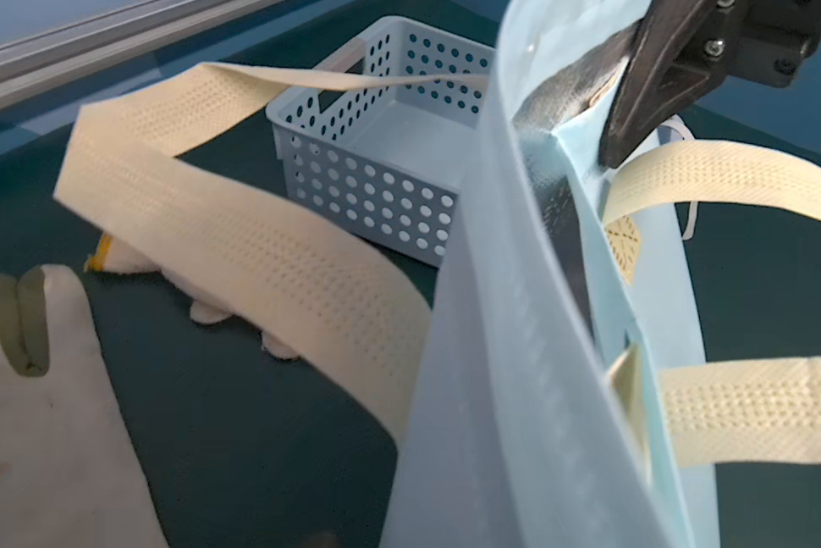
(1) Is the gripper pointing at the basket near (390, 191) tightly enough, meaning within 2 inches?
Solution: No
